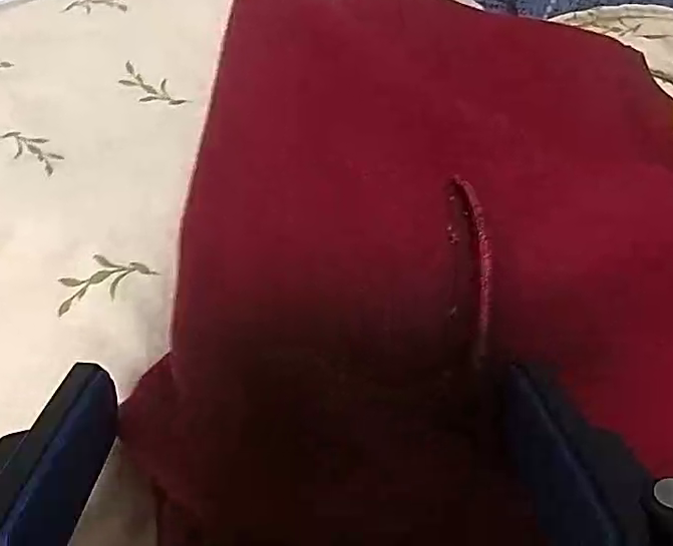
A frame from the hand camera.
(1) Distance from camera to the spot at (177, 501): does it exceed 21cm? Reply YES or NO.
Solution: NO
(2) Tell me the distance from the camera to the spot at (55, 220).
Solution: 17.2cm
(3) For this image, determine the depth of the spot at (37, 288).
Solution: 16.1cm
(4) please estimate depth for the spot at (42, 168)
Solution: 18.2cm
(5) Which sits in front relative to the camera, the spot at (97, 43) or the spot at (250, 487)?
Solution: the spot at (250, 487)
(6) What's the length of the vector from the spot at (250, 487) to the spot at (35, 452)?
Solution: 5.5cm
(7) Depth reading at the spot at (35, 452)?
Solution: 8.5cm
